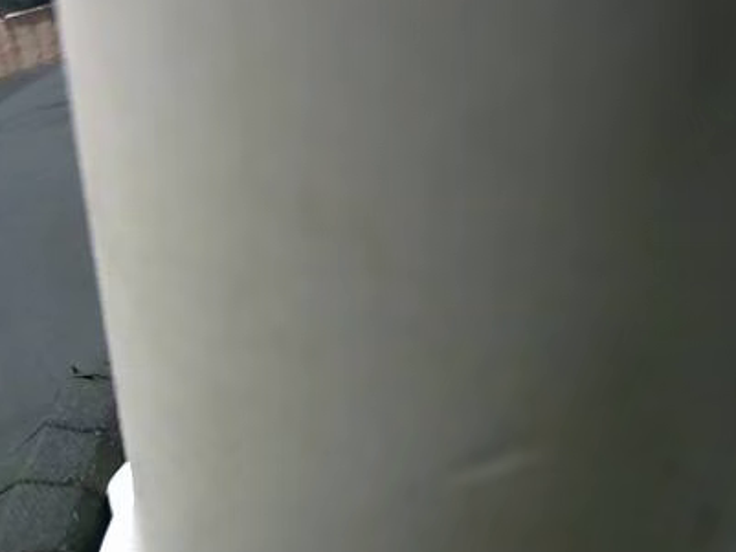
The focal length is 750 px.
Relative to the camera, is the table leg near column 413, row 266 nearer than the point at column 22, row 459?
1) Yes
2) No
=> 1
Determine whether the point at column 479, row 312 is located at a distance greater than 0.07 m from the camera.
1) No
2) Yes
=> 1
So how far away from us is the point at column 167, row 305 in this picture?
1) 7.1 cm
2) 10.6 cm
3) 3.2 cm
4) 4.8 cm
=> 4
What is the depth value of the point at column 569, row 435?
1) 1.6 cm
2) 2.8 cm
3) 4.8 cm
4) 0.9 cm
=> 3
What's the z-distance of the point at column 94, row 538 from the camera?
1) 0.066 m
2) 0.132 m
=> 1
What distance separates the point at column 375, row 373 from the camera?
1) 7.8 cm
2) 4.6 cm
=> 2
